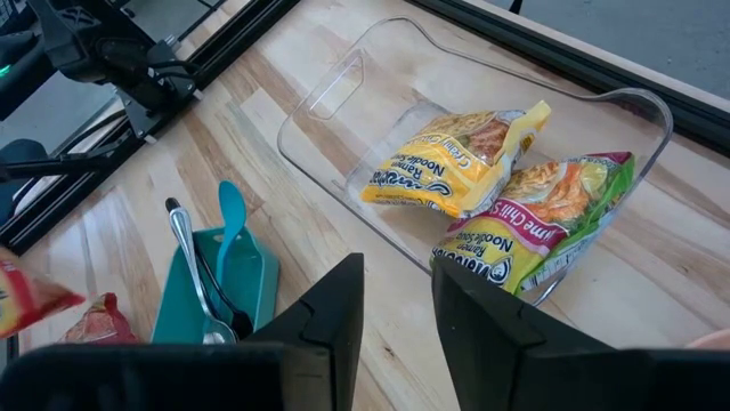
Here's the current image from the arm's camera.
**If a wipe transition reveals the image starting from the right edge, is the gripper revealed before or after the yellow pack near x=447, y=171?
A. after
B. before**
A. after

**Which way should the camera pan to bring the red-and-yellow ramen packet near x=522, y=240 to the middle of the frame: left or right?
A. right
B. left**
A. right

